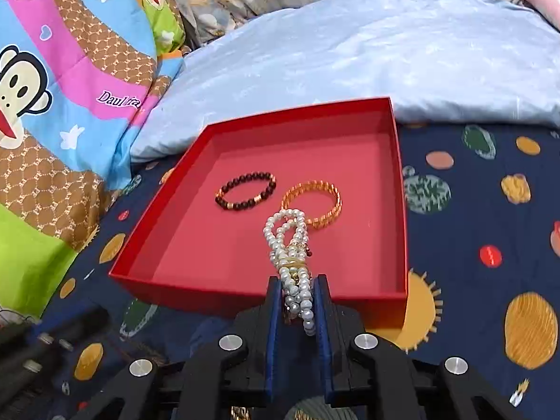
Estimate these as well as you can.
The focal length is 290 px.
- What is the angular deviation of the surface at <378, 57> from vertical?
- 87°
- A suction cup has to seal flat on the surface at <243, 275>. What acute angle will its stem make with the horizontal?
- 88°
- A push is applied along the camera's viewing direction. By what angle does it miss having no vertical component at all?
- 41°
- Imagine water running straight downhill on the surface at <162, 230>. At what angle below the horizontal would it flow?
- 89°
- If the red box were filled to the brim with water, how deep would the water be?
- 4.8 cm
